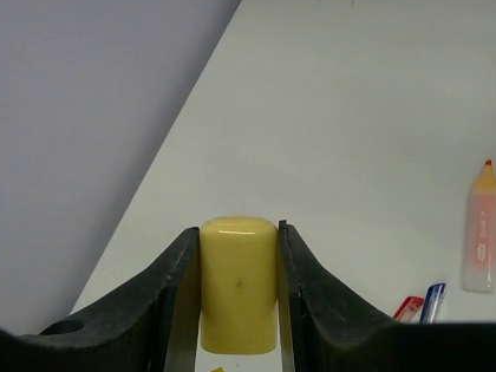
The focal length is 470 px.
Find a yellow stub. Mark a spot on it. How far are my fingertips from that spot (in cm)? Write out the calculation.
Where the fingertips would meet: at (240, 237), depth ~ 14.9 cm
Yellow stub: at (237, 245), depth ~ 13.0 cm
Ahead = object depth - fingertip depth = 13.0 - 14.9 = -1.9 cm
Right of the fingertips ~ 0.0 cm
Down from the fingertips ~ 0.0 cm
Straight-line distance = sqrt(ahead**2 + right**2 + down**2) = sqrt((-1.9)**2 + 0.0**2 + 0.0**2) = 1.9 cm
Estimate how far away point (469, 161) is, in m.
0.39
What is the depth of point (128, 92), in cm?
59.4
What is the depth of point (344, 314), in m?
0.08
